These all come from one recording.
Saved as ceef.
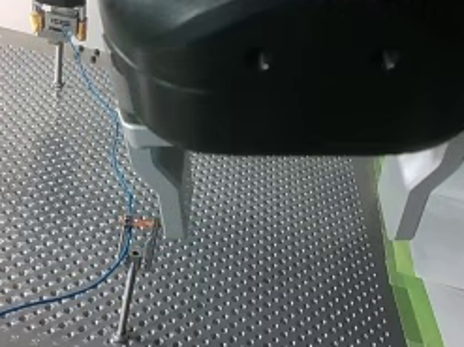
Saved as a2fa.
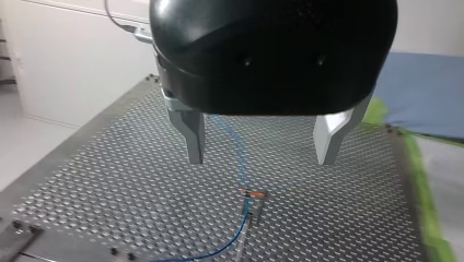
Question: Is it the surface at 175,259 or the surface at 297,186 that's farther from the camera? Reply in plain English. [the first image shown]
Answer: Comparing the surface at 297,186 and the surface at 175,259, the more distant object is the surface at 297,186.

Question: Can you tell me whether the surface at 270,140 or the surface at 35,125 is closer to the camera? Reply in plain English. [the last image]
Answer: Between the surface at 270,140 and the surface at 35,125, the one that comes first in depth is the surface at 270,140.

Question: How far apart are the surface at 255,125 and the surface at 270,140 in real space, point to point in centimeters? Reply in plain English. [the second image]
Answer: The Euclidean distance from the surface at 255,125 to the surface at 270,140 measures 7.4cm.

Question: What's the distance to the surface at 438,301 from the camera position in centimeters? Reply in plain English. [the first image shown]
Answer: The camera sees the surface at 438,301 at a depth of 75.3cm.

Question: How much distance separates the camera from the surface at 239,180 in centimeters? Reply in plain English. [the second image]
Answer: The range from the camera to the surface at 239,180 is 71.5cm.

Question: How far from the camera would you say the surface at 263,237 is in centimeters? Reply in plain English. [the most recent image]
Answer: The estimated depth of the surface at 263,237 from the camera is 59.5cm.

